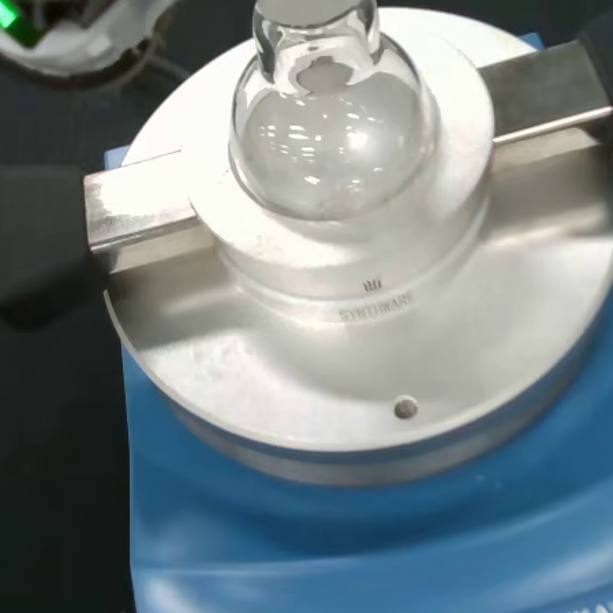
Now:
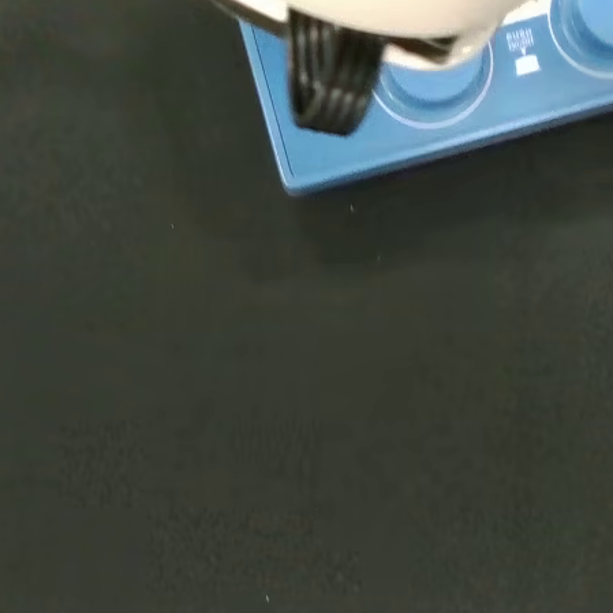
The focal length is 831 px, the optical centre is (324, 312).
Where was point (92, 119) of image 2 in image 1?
out of view
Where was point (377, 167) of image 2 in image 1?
out of view
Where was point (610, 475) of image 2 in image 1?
out of view
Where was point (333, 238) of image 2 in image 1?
out of view
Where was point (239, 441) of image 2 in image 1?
out of view
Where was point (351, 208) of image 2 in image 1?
out of view
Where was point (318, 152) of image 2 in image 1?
out of view
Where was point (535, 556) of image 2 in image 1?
out of view
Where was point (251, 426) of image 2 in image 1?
out of view
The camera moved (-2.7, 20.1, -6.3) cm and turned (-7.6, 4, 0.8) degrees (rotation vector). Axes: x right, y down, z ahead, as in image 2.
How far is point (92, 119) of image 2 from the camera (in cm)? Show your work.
In image 1: out of view, so can't triangulate
Estimated depth ≈ 32.5 cm
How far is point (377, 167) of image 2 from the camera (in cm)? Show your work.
In image 1: out of view, so can't triangulate
Estimated depth ≈ 28.4 cm
